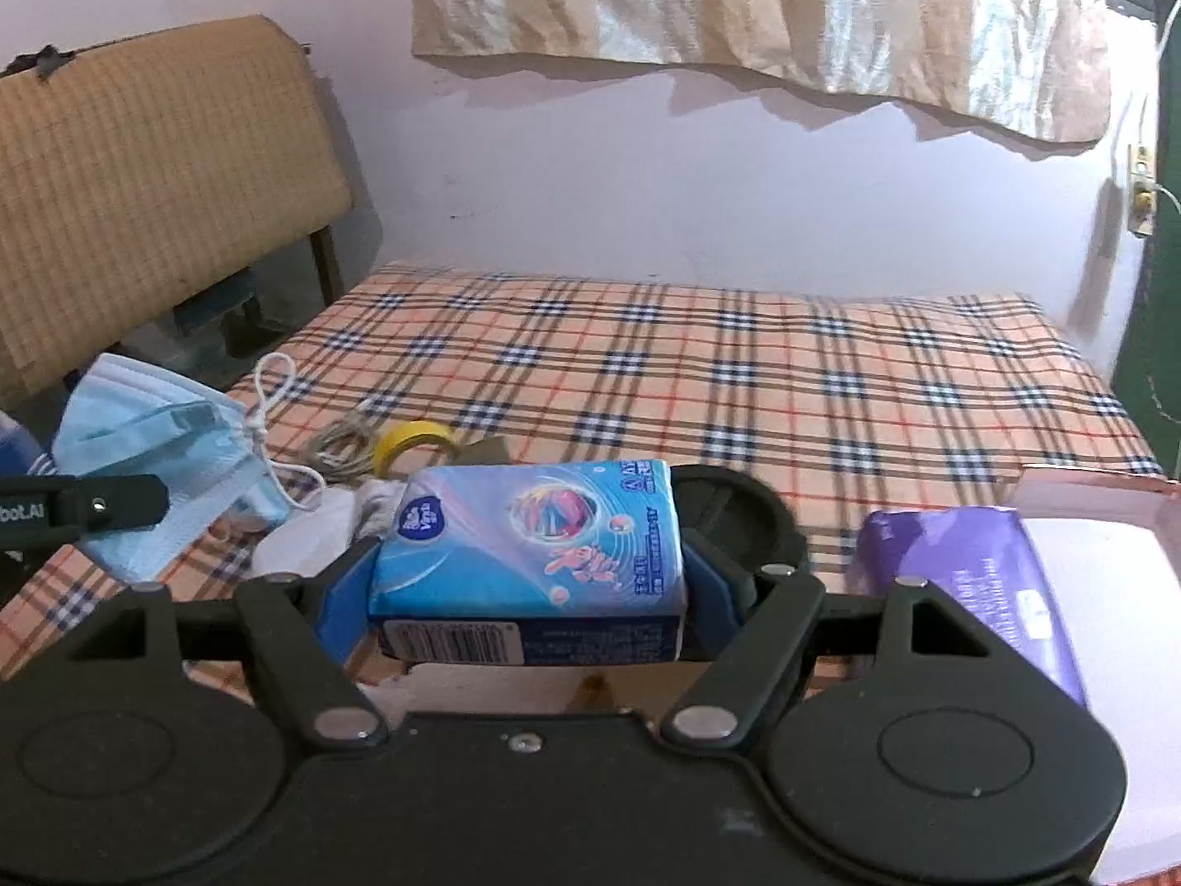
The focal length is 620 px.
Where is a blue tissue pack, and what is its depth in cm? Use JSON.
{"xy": [501, 565], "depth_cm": 12.1}
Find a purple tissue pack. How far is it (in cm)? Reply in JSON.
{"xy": [977, 554], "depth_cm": 22.5}
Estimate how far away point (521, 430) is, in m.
0.480
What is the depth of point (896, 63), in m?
0.766
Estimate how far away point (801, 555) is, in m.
0.190
